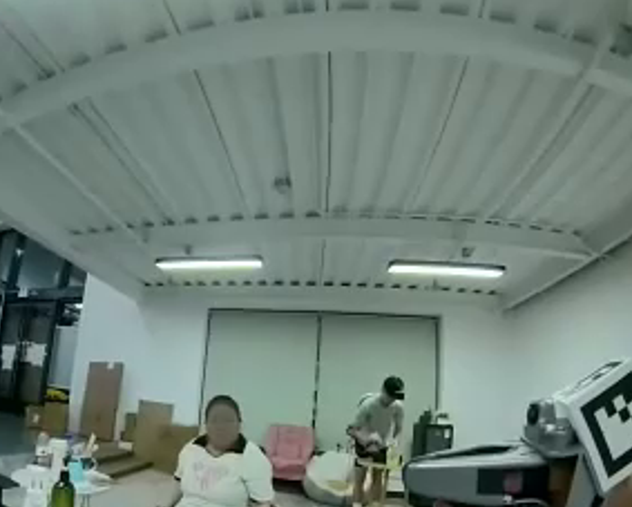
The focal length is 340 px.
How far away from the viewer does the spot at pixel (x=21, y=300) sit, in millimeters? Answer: Estimated at 4251 millimeters.
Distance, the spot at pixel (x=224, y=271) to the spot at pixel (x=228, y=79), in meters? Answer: I'd say 3.018 meters.
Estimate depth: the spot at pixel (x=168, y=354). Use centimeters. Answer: Maybe 449.4 centimeters.
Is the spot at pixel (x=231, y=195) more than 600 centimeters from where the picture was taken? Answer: no
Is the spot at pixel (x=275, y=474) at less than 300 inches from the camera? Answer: yes
